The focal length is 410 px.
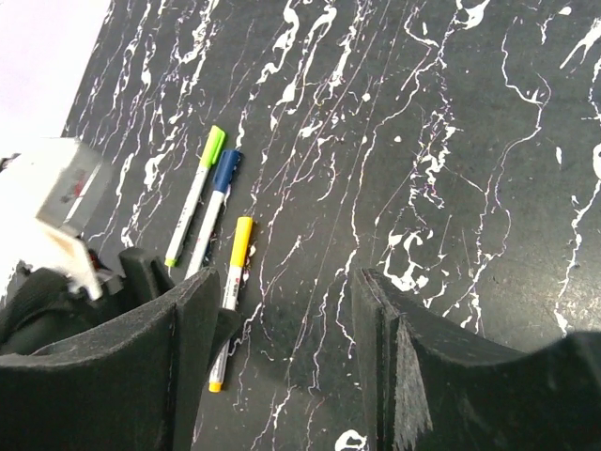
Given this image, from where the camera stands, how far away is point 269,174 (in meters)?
0.352

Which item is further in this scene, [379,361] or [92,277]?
[92,277]

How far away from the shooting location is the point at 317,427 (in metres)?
0.270

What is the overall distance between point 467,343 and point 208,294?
8.3 centimetres

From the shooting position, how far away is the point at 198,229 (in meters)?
0.385

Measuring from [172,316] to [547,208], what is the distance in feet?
0.706

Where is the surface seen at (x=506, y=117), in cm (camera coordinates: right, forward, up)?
(12.9, 25.1, 6.7)

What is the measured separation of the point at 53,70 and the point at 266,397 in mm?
588

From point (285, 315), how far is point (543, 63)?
0.788 feet

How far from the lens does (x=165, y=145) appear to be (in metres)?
0.449

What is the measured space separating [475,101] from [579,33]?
67mm

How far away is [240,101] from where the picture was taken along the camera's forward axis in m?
0.398

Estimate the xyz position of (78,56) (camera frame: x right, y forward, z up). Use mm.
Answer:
(-338, 623, 257)

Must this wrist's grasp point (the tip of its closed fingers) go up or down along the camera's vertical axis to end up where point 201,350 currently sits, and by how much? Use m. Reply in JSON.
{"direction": "down", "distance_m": 0.019}

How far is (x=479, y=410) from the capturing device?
2.07 inches

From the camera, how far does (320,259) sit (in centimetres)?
30.2

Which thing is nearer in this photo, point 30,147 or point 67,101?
point 30,147

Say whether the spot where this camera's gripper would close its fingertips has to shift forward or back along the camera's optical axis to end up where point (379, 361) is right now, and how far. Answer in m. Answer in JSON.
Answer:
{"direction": "back", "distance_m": 0.039}

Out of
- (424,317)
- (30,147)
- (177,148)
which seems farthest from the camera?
(177,148)

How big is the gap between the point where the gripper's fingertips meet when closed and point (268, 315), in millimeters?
176

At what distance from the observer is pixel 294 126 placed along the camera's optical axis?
350 millimetres

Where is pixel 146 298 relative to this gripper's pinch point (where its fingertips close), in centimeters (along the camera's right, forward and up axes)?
(-7.5, 6.5, -2.0)

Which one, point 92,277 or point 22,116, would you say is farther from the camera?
point 22,116

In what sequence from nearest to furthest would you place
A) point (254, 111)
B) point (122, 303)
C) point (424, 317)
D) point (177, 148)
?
point (424, 317) < point (122, 303) < point (254, 111) < point (177, 148)

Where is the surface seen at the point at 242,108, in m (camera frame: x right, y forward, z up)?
(-0.055, 0.394, 0.113)

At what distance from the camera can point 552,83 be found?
0.241 meters

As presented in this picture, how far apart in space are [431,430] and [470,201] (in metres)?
0.208
